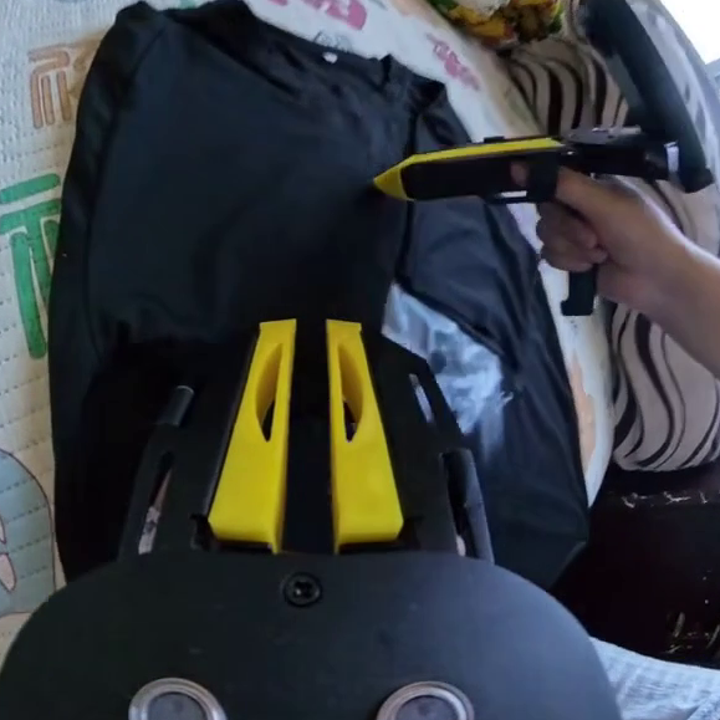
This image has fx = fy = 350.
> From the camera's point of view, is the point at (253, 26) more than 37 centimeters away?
nope
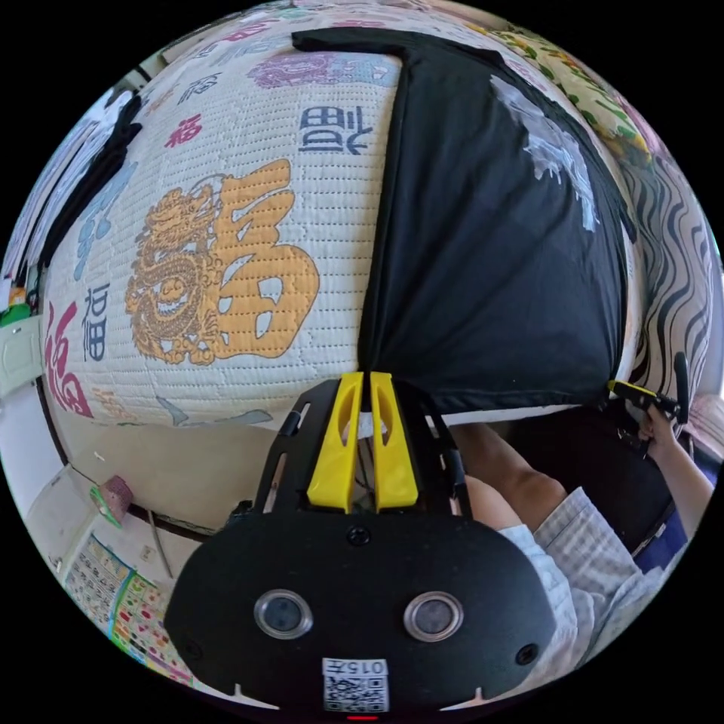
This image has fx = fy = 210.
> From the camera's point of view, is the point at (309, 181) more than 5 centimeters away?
yep
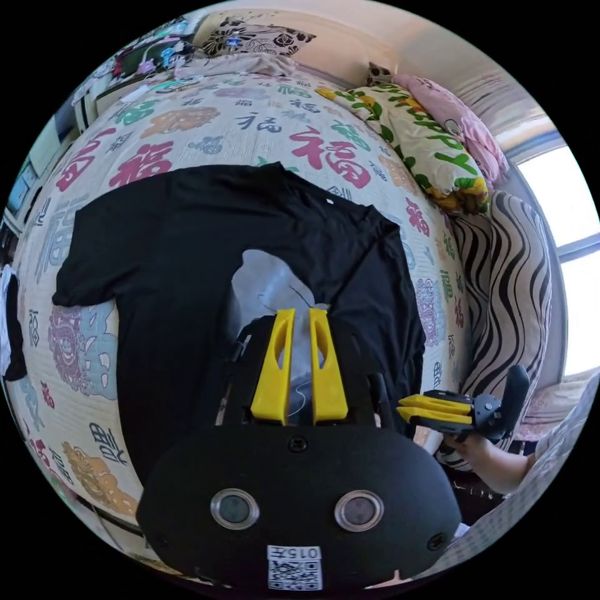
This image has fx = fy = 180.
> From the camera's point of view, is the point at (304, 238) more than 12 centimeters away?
yep
